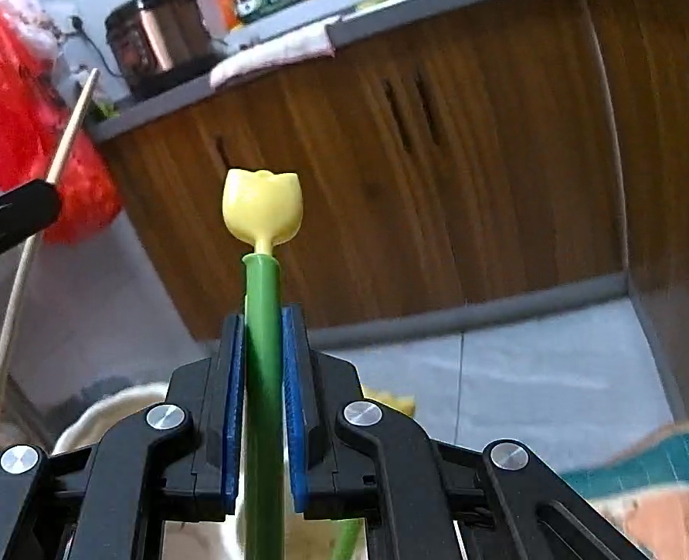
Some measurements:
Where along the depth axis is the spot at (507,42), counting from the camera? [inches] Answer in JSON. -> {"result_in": 30.8}
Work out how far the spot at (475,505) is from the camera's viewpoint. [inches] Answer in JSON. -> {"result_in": 2.8}
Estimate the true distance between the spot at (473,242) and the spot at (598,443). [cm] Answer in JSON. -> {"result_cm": 51.3}
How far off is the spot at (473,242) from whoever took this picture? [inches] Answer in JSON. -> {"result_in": 40.5}
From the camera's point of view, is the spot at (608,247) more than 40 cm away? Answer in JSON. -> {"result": true}
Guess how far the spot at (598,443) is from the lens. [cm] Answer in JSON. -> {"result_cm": 78.1}
